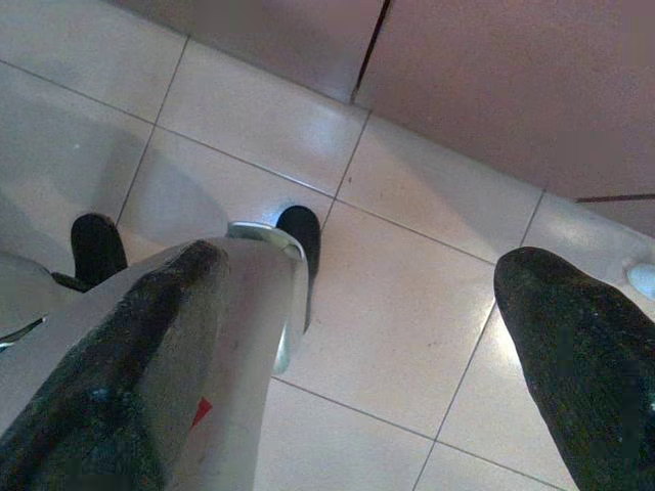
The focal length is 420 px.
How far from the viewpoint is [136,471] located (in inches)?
2.44

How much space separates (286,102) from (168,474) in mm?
582

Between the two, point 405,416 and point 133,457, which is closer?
point 133,457

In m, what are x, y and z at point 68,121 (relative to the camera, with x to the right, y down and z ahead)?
(-0.379, -0.174, 0.609)

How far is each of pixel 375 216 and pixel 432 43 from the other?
0.341m

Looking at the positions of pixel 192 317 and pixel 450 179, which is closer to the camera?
pixel 192 317

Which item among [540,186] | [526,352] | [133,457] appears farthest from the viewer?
[540,186]

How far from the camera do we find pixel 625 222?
1.916ft

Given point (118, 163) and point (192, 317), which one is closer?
point (192, 317)

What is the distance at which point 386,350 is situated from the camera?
645 mm

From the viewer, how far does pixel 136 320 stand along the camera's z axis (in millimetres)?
66

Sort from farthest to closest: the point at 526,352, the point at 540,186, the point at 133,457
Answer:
the point at 540,186 → the point at 526,352 → the point at 133,457

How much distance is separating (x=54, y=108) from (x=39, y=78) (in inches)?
1.85

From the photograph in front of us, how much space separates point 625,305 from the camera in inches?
2.71

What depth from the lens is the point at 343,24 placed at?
333 mm

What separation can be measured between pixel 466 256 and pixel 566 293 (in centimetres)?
57.8

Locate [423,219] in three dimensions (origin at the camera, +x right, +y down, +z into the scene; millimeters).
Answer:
(148, -30, 621)

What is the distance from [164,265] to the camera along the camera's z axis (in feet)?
0.281

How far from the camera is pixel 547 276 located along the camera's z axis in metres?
0.082

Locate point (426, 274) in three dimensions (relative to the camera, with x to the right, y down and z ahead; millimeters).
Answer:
(155, 54, 632)

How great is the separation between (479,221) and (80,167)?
600 millimetres

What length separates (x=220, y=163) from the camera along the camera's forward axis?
61.3 cm

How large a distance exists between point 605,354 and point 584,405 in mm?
11
